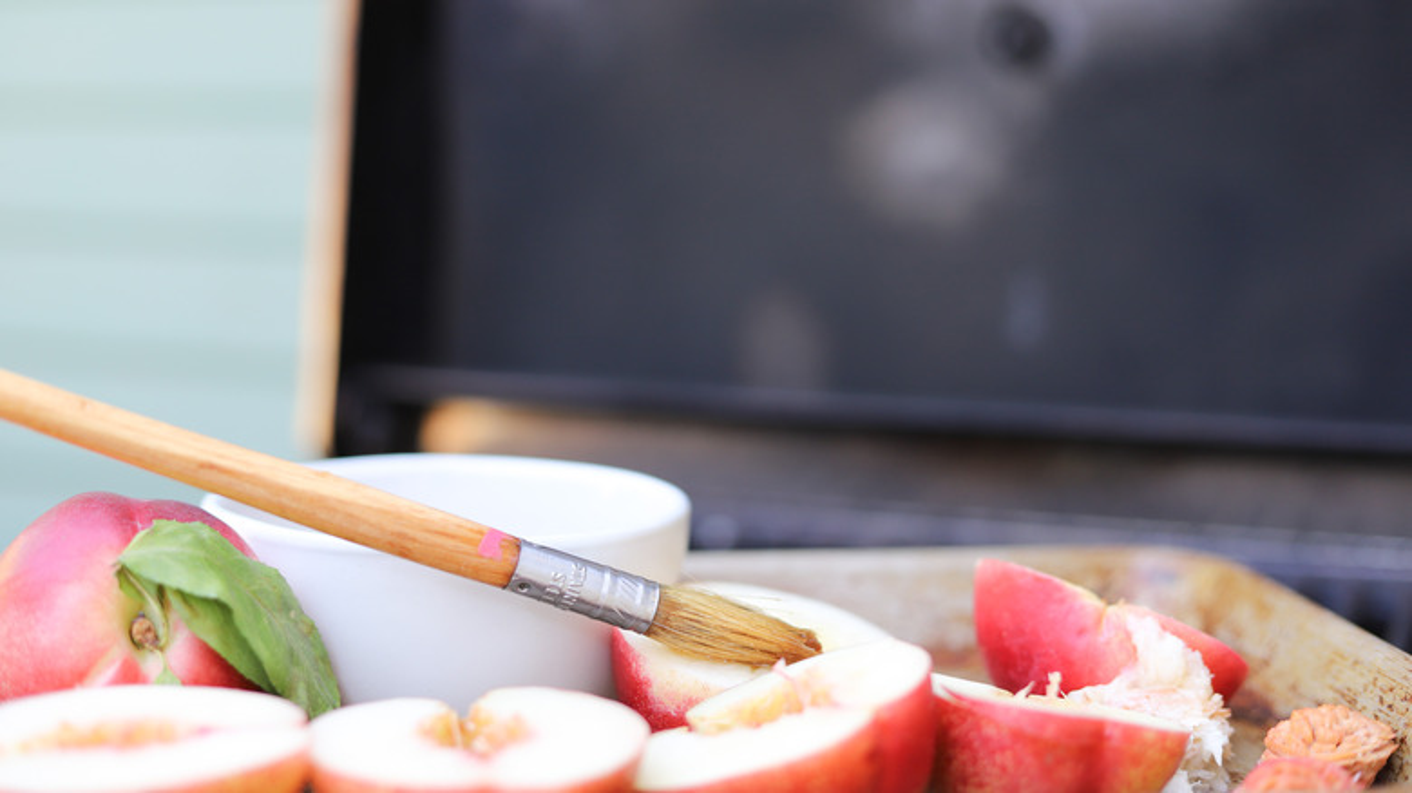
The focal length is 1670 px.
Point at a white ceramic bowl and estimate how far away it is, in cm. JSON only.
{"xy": [455, 611], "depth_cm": 36.5}
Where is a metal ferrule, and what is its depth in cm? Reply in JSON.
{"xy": [585, 587], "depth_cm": 36.1}
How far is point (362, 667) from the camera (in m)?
0.37
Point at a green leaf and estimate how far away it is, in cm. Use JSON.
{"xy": [236, 609], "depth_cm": 33.9}
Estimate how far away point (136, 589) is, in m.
0.34
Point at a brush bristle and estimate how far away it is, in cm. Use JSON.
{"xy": [726, 630], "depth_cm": 37.6}
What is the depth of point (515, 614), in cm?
36.8
